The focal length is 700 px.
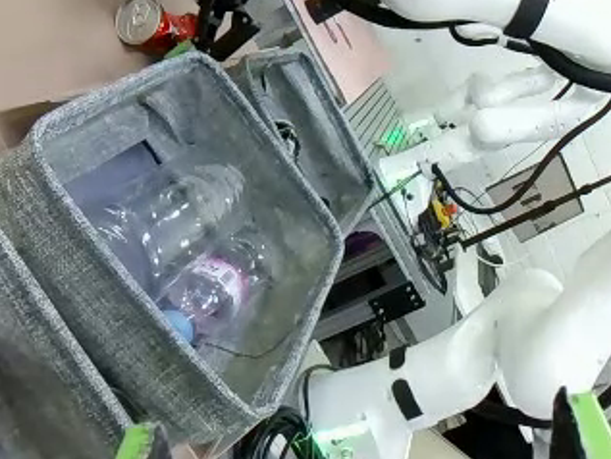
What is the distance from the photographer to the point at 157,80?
0.535 m

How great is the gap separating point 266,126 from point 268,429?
1.311 feet

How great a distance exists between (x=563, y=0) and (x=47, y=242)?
1.497 feet

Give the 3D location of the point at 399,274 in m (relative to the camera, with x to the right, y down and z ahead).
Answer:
(0.313, 0.150, 2.303)

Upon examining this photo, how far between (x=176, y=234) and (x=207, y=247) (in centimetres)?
4.5

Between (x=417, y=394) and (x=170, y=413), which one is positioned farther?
(x=417, y=394)

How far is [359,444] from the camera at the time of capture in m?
0.925

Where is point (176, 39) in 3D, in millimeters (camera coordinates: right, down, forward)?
(-135, -196, 700)

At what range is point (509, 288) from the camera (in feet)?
2.910

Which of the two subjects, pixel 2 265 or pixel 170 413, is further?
pixel 170 413

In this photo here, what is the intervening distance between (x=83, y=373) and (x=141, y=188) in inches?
10.98

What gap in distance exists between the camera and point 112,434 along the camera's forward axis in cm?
33.3

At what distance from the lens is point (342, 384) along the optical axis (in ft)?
3.143

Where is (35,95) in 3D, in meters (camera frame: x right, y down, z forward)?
(-0.211, -0.104, 0.513)

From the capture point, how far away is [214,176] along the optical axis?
2.121ft

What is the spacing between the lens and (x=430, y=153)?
2.154 m

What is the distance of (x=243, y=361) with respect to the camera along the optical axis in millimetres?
525

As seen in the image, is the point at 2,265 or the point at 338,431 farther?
the point at 338,431

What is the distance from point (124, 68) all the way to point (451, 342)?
0.538 meters

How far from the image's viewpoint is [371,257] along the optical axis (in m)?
2.353

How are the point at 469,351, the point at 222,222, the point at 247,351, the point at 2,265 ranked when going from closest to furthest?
the point at 2,265, the point at 247,351, the point at 222,222, the point at 469,351

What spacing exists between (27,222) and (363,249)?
2004 millimetres

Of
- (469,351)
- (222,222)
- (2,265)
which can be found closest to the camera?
(2,265)
